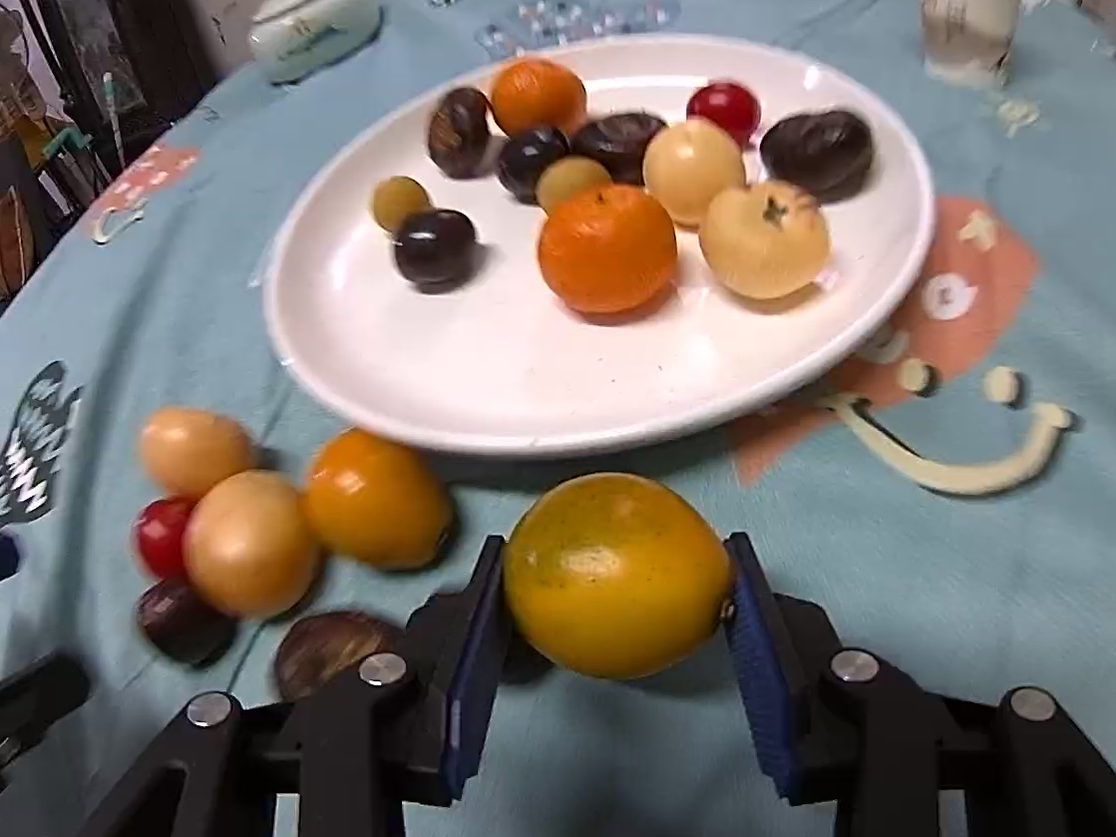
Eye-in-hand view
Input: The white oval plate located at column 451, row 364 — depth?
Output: 20.2 cm
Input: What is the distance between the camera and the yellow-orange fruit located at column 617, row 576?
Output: 9.7 cm
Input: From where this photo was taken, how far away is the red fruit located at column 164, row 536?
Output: 15.5 cm
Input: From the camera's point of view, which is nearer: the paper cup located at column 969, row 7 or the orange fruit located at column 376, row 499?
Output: the orange fruit
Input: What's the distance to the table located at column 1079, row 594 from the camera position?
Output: 12.1 cm
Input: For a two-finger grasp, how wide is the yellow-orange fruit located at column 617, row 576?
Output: 3.9 cm
